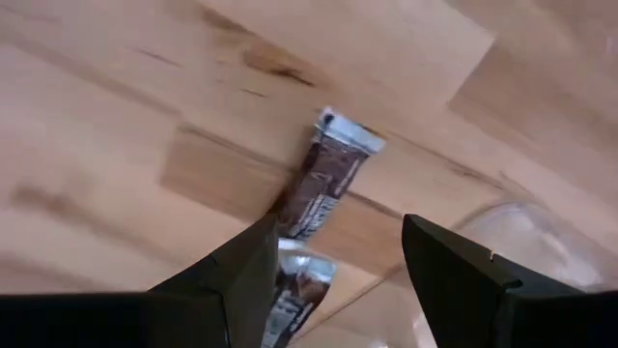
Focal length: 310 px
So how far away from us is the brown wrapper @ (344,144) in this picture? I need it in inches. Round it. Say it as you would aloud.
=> Six inches
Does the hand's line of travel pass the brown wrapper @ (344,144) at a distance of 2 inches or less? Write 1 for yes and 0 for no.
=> 1
